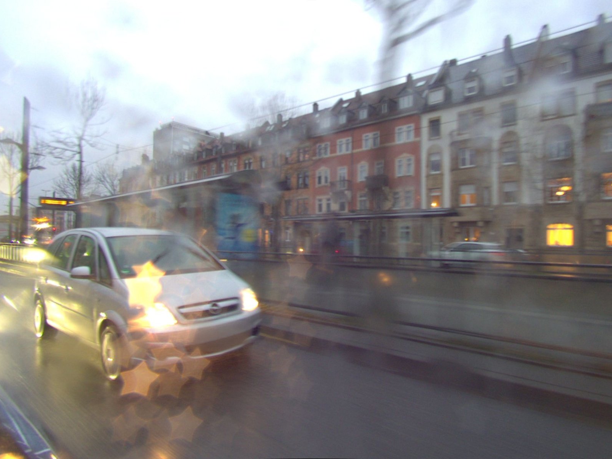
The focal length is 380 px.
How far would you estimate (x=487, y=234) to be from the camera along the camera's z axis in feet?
114

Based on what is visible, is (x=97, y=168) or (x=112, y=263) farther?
(x=97, y=168)

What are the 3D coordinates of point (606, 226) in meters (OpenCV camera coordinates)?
(23.10, -0.25, 28.83)

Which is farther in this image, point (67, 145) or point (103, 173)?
point (103, 173)

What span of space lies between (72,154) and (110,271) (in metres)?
10.5

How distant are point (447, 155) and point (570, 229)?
12.4 m

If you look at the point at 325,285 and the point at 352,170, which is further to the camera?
the point at 352,170

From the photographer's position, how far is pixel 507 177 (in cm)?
3369

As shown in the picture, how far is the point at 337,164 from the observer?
4692 cm

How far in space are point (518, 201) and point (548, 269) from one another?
27.1 metres

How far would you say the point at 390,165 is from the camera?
4181cm

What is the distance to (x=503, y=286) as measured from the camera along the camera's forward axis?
12.5 meters

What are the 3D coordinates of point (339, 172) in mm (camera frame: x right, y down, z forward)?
(4196, -6837, 46876)

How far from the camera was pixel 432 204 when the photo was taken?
39027mm

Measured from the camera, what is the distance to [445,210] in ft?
123

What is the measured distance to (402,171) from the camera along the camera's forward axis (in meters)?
40.7

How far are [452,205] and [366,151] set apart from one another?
12.1 metres

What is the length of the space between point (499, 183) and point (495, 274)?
2246 centimetres

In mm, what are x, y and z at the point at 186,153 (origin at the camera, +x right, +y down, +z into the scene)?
(-8245, -5102, 26742)

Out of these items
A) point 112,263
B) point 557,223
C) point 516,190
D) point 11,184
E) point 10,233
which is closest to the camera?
point 112,263

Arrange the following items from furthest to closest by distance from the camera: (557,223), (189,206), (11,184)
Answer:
(557,223) → (11,184) → (189,206)

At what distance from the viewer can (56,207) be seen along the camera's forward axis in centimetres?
1936

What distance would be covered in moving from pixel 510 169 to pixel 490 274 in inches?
887
